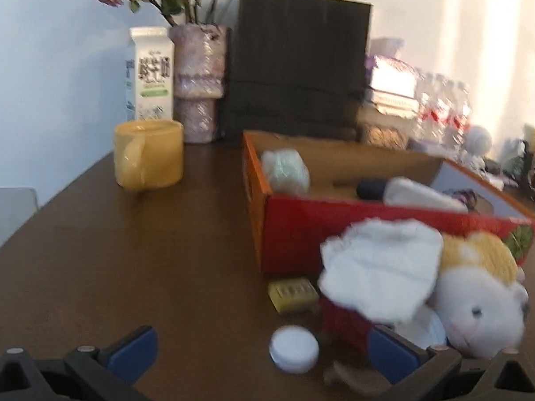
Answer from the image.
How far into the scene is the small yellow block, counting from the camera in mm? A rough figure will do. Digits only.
239
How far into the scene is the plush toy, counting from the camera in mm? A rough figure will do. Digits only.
178
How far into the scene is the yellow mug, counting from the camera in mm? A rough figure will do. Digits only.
380
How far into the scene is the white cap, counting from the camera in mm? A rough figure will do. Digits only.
197
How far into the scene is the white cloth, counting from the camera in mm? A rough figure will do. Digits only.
206
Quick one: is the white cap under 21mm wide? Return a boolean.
false
